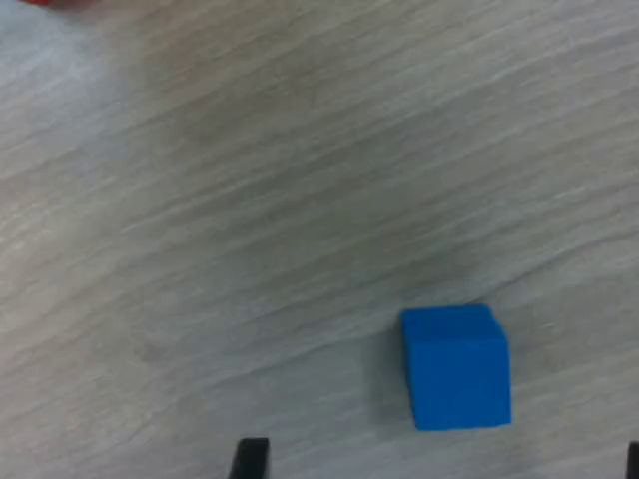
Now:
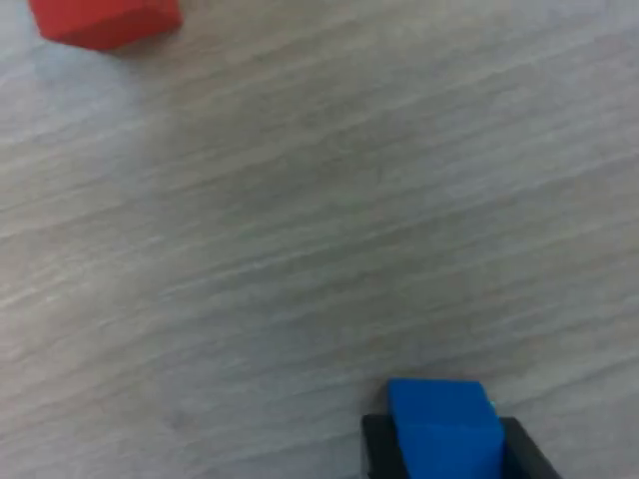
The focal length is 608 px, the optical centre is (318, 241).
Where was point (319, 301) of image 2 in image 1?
[269, 227]
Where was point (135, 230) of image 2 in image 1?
[89, 173]
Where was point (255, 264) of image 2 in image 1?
[205, 196]
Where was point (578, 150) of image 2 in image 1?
[494, 57]
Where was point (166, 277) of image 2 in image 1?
[123, 216]
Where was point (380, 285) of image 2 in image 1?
[325, 206]
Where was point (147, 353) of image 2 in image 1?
[113, 291]
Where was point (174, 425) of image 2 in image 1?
[146, 358]
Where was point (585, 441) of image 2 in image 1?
[531, 337]
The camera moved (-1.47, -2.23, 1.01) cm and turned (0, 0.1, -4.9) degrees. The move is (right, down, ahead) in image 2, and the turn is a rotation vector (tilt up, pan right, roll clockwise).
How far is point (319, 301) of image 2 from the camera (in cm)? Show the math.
Match in image 1: (269, 227)
Lens distortion: small
Corrected for the turn = (269, 227) rotated by (0, -0.1, 4.9) degrees = (269, 223)
Disparity in y = 223 − 301 = -78 px
Pixels from centre = 223 − 241 = -18 px
Depth = (focal length × move down − pixels from centre × move ahead) / disparity = (608 × (-2.23) − (-18) × 1.01) / (-78) = (-1355.84 − (-18.18)) / (-78) = -1337.66 / (-78) = 17.1 cm
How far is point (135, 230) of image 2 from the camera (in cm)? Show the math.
Match in image 1: (89, 173)
Lens distortion: small
Corrected for the turn = (89, 173) rotated by (0, -0.1, 4.9) degrees = (94, 154)
Disparity in y = 154 − 230 = -76 px
Pixels from centre = 154 − 241 = -87 px
Depth = (focal length × move down − pixels from centre × move ahead) / disparity = (608 × (-2.23) − (-87) × 1.01) / (-76) = (-1355.84 − (-87.87)) / (-76) = -1267.97 / (-76) = 16.7 cm
